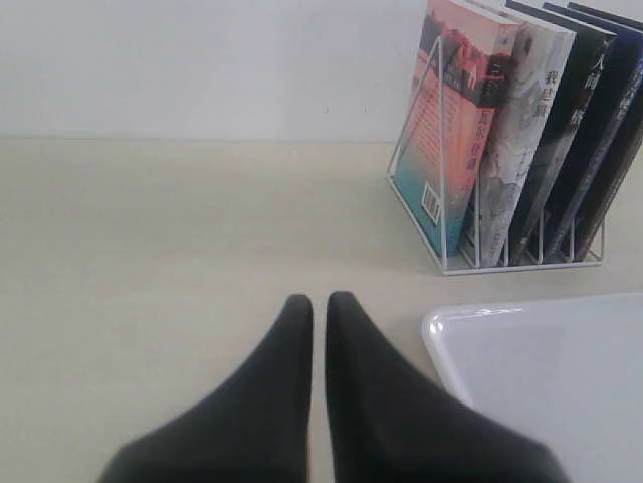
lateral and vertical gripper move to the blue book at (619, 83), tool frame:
22.9 centimeters right / 3.5 centimeters up
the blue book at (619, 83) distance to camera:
38.4 centimeters
